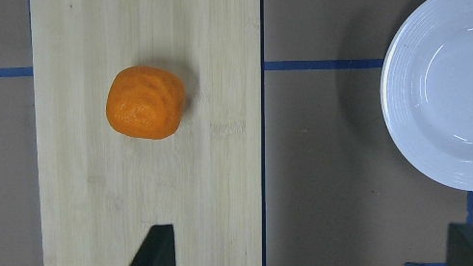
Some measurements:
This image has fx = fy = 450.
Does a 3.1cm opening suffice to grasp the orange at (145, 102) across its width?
No
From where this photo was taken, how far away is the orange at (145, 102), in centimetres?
42.6cm
